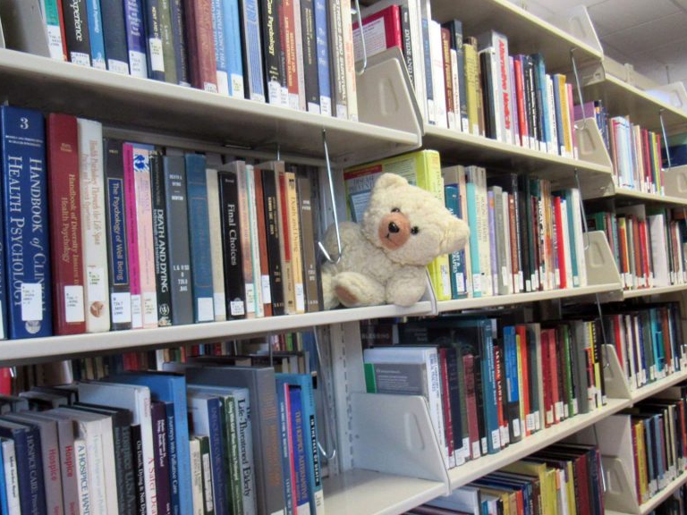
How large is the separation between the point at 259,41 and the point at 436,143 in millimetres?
550

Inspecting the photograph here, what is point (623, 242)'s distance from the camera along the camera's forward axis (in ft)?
7.12

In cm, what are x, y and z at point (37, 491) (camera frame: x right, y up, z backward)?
(-37, -28, -72)

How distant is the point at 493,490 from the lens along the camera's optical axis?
1.45 meters

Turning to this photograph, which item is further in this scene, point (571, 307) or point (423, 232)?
point (571, 307)

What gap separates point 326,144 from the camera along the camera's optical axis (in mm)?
1156

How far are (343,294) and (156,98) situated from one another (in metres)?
0.49

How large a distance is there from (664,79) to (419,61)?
13.0ft

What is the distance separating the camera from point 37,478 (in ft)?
2.38

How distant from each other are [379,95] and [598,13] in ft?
8.59

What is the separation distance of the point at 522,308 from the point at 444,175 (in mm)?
761

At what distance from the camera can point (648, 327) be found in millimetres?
2298

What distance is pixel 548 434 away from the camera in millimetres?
1555

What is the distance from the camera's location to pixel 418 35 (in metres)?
1.31

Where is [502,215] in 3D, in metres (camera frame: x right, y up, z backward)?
(0.40, 0.11, -1.53)

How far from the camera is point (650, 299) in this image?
2949mm

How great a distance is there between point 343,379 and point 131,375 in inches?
22.5

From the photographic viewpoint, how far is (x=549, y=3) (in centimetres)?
309

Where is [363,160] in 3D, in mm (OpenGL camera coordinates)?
(45, 216, -1341)

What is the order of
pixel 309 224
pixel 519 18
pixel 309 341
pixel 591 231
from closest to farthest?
pixel 309 224, pixel 309 341, pixel 519 18, pixel 591 231

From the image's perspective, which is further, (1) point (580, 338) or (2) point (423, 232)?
(1) point (580, 338)

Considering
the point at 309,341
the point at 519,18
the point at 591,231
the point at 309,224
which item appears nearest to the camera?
the point at 309,224

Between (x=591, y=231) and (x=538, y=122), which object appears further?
(x=591, y=231)
